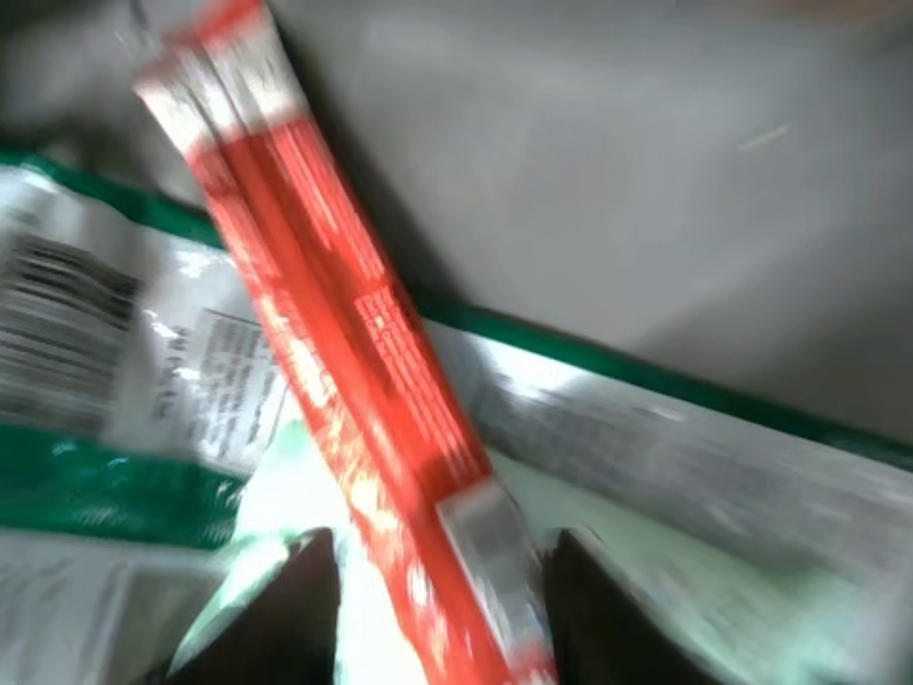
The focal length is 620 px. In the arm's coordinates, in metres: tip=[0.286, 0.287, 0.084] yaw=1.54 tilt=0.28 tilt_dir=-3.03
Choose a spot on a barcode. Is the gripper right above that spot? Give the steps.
Barcode: pixel (27, 373)
Where the gripper would land: (435, 501)
Offset right in the image ≈ -0.083 m
Offset up in the image ≈ 0.021 m
Image right, in the arm's axes = (cos(yaw), sin(yaw)) = (cos(1.54), sin(1.54)) = (0.031, 1.000)
Image up, in the arm's axes = (-sin(yaw), cos(yaw)) = (-1.000, 0.031)
Move = offset right × image right + offset up × image up = -0.083 × (0.031, 1.000) + 0.021 × (-1.000, 0.031) = (-0.024, -0.082) m
Goal = tip + move = (0.286, 0.287) + (-0.024, -0.082) = (0.262, 0.205) m
Distance to move = √((-0.024)² + (-0.082)²) = 0.085 m
Lined up (within 0.02 m)? 0.085 ≥ 0.02, so no
